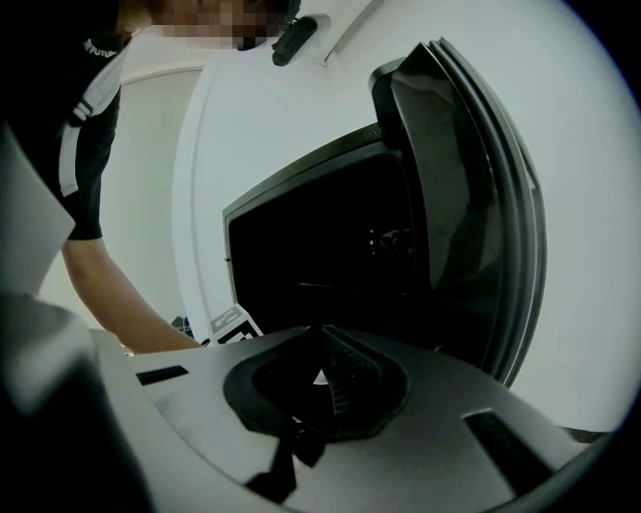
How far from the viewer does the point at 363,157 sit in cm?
11.6

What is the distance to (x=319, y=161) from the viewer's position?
0.142 meters

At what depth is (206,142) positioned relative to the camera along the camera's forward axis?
22.82 inches

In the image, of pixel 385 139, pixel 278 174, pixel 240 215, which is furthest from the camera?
pixel 240 215

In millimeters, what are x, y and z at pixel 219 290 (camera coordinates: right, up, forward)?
(-466, -164, 605)

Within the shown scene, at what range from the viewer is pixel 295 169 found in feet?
0.528

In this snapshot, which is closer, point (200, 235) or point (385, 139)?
point (385, 139)

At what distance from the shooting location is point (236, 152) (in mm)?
652

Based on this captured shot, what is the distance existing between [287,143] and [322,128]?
19.8 centimetres

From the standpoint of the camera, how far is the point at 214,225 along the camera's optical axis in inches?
24.04

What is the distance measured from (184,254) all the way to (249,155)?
1.918 feet

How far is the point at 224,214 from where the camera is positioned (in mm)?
280

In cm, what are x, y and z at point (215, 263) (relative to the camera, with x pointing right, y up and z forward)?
(-48.2, -4.0, 60.6)

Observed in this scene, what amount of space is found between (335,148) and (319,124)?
31.08 inches

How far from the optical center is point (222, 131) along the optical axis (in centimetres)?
61.3

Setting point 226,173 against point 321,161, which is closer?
point 321,161

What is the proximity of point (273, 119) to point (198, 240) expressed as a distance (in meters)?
0.762

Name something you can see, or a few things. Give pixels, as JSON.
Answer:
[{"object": "fridge door", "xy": [471, 199]}]
